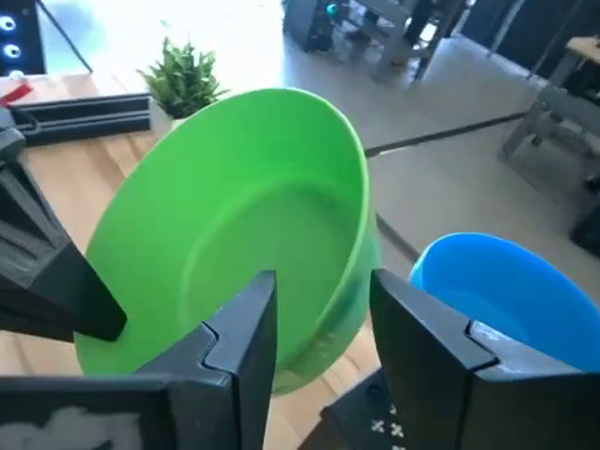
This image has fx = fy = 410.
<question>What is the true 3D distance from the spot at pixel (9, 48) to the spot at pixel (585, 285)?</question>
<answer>9.3 feet</answer>
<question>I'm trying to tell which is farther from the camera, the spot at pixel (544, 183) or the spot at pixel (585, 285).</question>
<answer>the spot at pixel (544, 183)</answer>
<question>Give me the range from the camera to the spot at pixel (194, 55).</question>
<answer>1.7 feet</answer>
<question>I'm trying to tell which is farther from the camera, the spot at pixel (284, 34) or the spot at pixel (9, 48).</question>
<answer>the spot at pixel (284, 34)</answer>
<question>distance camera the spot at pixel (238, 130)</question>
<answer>0.6 feet</answer>
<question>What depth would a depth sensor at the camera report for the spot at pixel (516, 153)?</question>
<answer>9.6 feet</answer>
